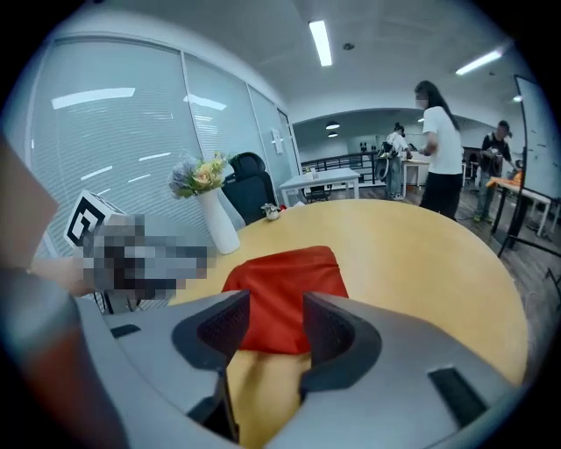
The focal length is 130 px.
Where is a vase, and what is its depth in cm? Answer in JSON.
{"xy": [223, 231], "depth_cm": 45.9}
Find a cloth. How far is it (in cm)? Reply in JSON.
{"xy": [277, 281], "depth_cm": 22.8}
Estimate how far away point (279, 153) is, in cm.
226.3
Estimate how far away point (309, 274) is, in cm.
22.2
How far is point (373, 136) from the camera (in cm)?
319.9
